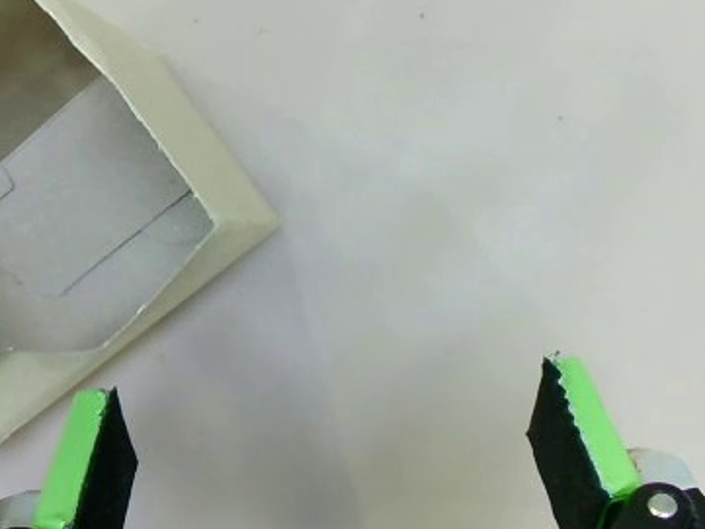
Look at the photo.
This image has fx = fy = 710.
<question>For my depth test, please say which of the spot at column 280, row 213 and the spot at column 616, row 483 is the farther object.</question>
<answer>The spot at column 280, row 213</answer>
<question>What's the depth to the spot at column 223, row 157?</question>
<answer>About 22.7 cm</answer>
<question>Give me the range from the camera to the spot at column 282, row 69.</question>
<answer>About 24.0 cm</answer>
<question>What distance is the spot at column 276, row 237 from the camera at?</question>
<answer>About 24.1 cm</answer>
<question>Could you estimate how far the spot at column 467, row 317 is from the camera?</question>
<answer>About 23.8 cm</answer>
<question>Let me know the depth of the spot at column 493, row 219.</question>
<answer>About 23.7 cm</answer>
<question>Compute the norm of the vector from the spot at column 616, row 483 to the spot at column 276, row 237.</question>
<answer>About 16.0 cm</answer>
